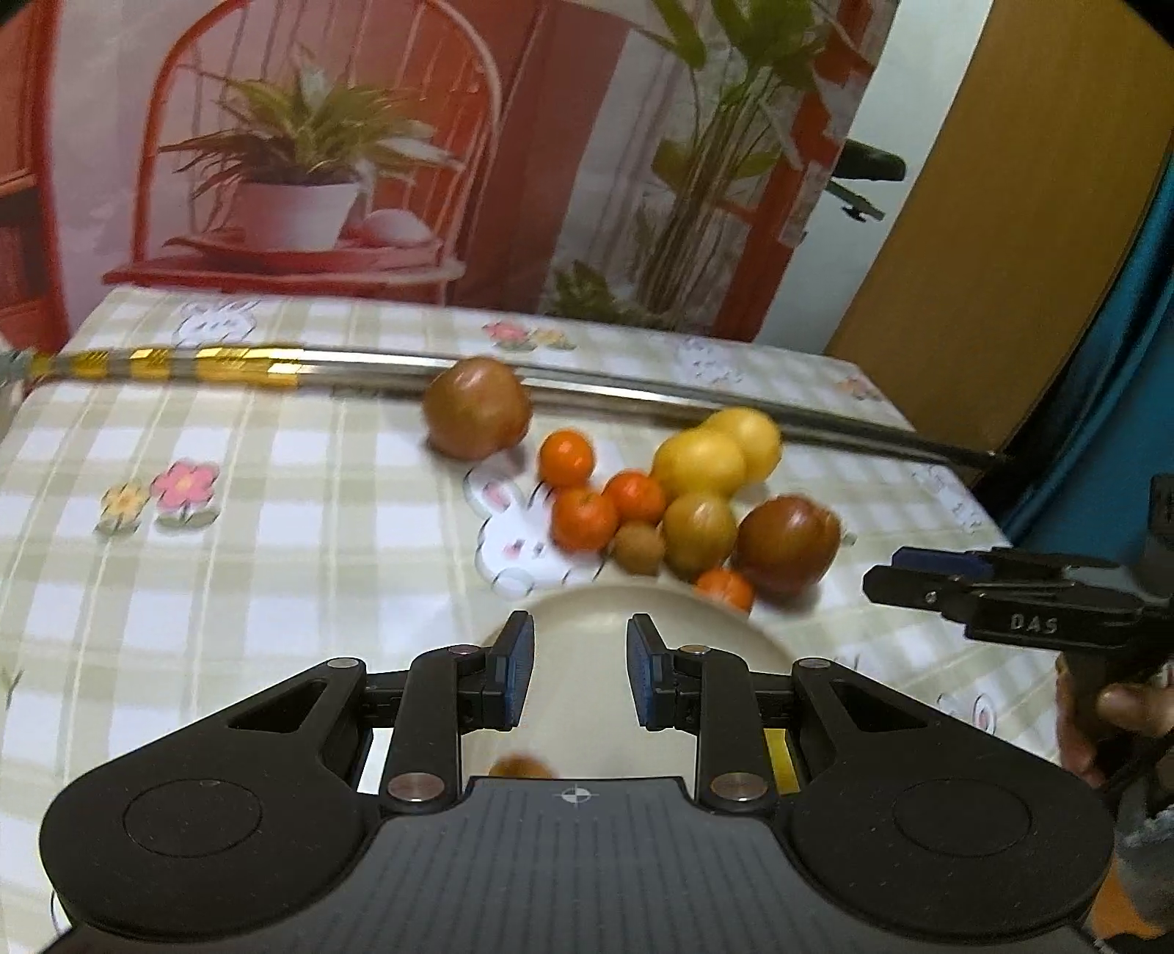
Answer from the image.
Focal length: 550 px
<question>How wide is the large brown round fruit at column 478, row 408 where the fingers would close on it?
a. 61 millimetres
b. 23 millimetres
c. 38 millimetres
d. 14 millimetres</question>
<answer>a</answer>
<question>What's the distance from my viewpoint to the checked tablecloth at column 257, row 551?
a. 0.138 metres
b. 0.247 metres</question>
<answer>b</answer>
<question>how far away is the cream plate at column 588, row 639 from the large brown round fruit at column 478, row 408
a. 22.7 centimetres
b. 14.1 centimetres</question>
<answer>b</answer>
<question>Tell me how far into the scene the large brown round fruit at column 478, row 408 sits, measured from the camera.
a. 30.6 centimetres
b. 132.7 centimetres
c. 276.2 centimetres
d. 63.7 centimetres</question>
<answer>a</answer>
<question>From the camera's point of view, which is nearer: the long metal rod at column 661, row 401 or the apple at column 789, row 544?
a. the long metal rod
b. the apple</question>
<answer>b</answer>
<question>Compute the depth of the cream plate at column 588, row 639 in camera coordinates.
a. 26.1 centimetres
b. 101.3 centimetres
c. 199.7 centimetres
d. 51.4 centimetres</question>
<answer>a</answer>
